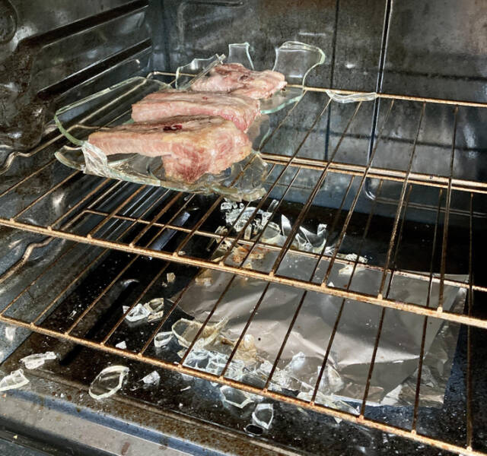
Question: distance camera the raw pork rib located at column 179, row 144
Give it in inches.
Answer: 29.4 inches

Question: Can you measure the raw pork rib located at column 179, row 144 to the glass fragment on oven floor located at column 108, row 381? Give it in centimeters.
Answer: 25.3 centimeters

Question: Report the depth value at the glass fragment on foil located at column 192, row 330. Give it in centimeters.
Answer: 82.2 centimeters

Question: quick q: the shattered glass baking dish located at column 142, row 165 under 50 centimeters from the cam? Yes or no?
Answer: no

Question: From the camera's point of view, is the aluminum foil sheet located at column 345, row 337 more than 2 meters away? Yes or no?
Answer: no

